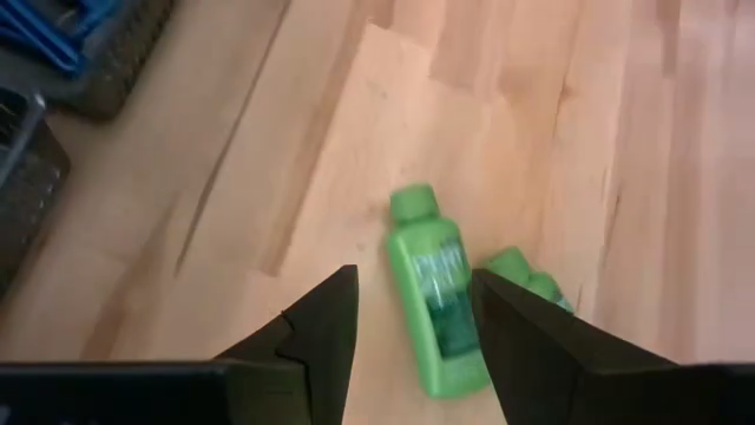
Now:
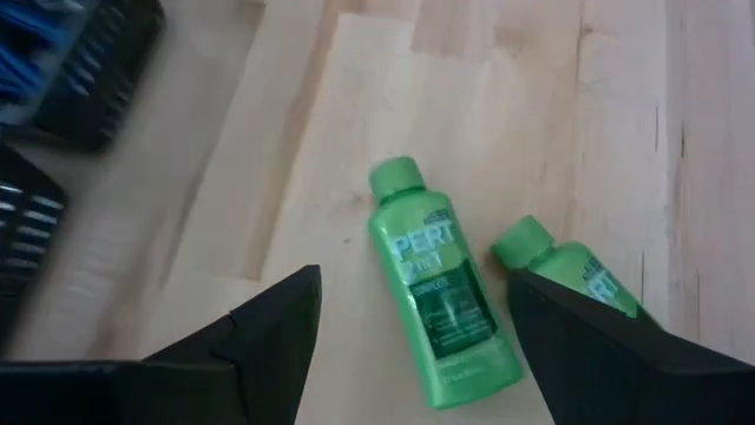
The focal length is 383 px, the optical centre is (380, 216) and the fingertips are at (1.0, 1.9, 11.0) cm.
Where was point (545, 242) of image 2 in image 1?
[526, 271]
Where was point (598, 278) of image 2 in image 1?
[561, 302]
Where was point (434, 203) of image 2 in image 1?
[448, 230]
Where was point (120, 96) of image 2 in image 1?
[138, 70]
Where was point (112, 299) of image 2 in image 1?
[120, 280]
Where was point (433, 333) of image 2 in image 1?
[442, 339]
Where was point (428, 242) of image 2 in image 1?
[444, 264]
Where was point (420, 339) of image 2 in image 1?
[428, 342]
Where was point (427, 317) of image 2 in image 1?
[439, 326]
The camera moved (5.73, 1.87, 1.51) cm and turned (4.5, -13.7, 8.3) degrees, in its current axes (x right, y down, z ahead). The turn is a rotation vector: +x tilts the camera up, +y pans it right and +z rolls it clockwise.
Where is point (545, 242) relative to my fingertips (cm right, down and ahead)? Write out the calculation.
Match in image 1: (526, 271)
Lens distortion: small
Corrected for the turn = (526, 271) rotated by (-4.5, 13.7, -8.3) degrees = (657, 280)
Shift in x = 657 − 545 = 112 px
Pixels from centre = 657 − 380 = 277 px
Depth = (focal length × move right − pixels from centre × move ahead) ÷ shift = (383 × 5.73 − 277 × 1.51) ÷ 112 = (2194.59 − 418.27) ÷ 112 = 1776.32 ÷ 112 = 15.9 cm
Right of the camera = (x − centre x) × depth ÷ focal length = (545 − 380) × 15.9 ÷ 383 = 6.8 cm
Down from the camera = (y − centre y) × depth ÷ focal length = (242 − 216) × 15.9 ÷ 383 = 1.1 cm
From the fingertips = (right, down, depth) − fingertips = (6.8, 1.1, 15.9) − (1.0, 1.9, 11.0) = (5.8, -0.8, 4.9) cm
Would closing now pinch that exact spot? no
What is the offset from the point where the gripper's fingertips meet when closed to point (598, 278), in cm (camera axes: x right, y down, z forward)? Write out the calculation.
Match in image 1: (561, 302)
Lens distortion: small
Corrected for the turn = (561, 302) rotated by (-4.5, 13.7, -8.3) degrees = (711, 312)
Shift in x = 711 − 598 = 113 px
Pixels from centre = 711 − 380 = 331 px
Depth = (focal length × move right − pixels from centre × move ahead) ÷ shift = (383 × 5.73 − 331 × 1.51) ÷ 113 = (2194.59 − 499.81) ÷ 113 = 1694.78 ÷ 113 = 15.0 cm
Right of the camera = (x − centre x) × depth ÷ focal length = (598 − 380) × 15.0 ÷ 383 = 8.5 cm
Down from the camera = (y − centre y) × depth ÷ focal length = (278 − 216) × 15.0 ÷ 383 = 2.4 cm
From the fingertips = (right, down, depth) − fingertips = (8.5, 2.4, 15.0) − (1.0, 1.9, 11.0) = (7.5, 0.5, 4.0) cm
Would closing now pinch that exact spot? no
